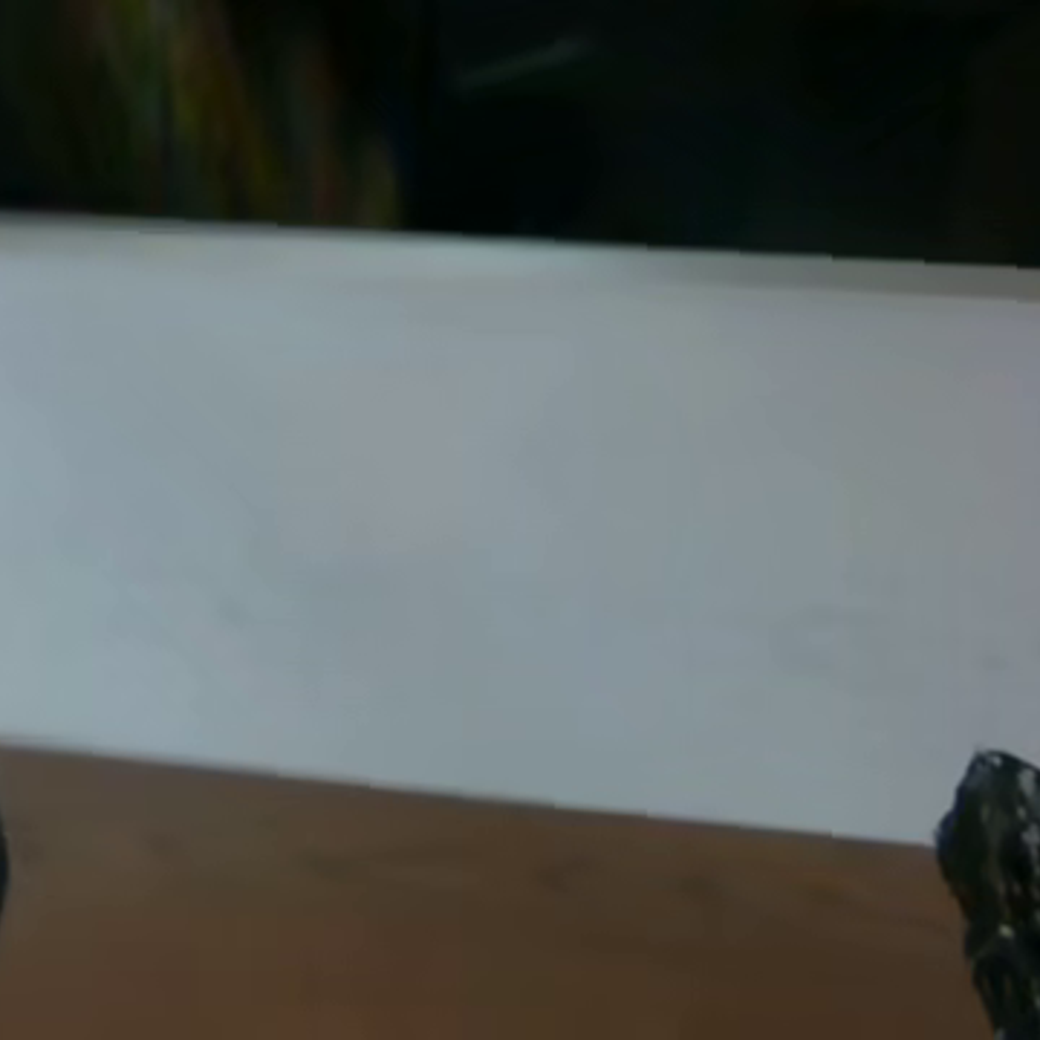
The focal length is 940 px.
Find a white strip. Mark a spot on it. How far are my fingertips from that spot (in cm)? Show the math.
Where the fingertips would meet: at (451, 860), depth: about 9.5 cm
White strip: at (561, 524), depth: about 62.0 cm
Forward = object depth - fingertip depth = 62.0 - 9.5 = 52.5 cm
Right of the fingertips: about 7.2 cm
Down from the fingertips: about -2.9 cm
Straight-line distance = sqrt(forward^2 + right^2 + down^2) = sqrt(52.5^2 + 7.2^2 + (-2.9)^2) = 53.1 cm
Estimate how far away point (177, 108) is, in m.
0.644
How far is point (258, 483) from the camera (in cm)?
63.6
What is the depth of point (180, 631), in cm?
65.8
